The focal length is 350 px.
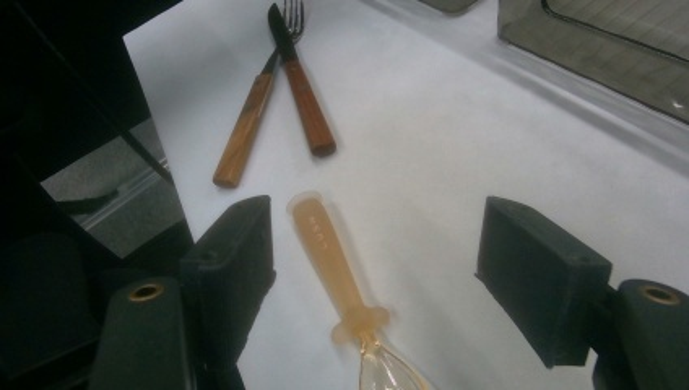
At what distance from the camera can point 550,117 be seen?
192mm

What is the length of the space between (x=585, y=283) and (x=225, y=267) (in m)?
0.068

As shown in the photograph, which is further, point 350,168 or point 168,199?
point 168,199

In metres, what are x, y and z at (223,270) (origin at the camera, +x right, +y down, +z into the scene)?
(-0.023, 0.014, 0.067)

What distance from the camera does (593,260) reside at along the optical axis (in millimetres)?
67

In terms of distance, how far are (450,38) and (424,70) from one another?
0.115 ft

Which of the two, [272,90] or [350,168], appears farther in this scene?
[272,90]

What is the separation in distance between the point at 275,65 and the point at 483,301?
0.764 feet

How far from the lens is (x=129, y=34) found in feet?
1.343

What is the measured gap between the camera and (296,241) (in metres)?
0.199

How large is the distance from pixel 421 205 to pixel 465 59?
0.373ft

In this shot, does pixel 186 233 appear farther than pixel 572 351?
Yes

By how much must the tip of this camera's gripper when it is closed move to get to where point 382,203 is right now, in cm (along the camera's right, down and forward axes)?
(1.2, -0.2, 8.3)

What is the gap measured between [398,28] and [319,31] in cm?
7.1

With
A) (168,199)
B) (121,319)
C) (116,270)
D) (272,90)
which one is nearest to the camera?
(121,319)

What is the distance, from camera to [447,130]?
20.8 cm

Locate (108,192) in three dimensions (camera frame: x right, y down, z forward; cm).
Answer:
(-87.0, -0.9, 129.4)

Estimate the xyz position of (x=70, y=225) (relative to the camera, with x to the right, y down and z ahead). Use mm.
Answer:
(-302, 33, 387)

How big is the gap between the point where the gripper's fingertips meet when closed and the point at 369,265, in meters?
0.072

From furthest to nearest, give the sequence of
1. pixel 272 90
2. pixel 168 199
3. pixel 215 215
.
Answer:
pixel 168 199 → pixel 272 90 → pixel 215 215

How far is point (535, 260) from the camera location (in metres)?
0.076

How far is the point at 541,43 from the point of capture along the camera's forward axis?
0.204m

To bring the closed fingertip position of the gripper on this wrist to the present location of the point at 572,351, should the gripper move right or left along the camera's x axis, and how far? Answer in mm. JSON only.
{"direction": "right", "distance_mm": 38}

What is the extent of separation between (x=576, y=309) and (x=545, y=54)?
7.48 inches

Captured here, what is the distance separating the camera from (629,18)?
15.8 centimetres

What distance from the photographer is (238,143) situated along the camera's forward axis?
24.2cm

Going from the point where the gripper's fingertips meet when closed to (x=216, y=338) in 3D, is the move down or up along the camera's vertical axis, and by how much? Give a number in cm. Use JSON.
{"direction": "down", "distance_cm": 2.1}
